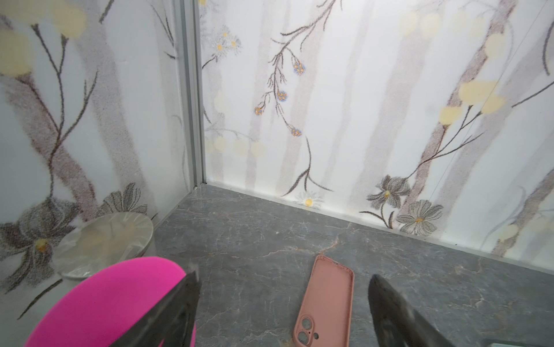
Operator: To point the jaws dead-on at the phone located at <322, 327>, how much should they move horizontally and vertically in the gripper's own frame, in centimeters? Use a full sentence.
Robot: Lining up the fingers on the phone located at <322, 327> means moving them 5.8 centimetres to the right and 23.0 centimetres down.
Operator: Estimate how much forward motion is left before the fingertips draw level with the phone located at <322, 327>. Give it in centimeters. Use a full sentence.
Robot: The remaining forward travel before the fingers are even with the phone located at <322, 327> is 9.6 centimetres.
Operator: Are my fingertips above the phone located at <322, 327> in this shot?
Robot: Yes.
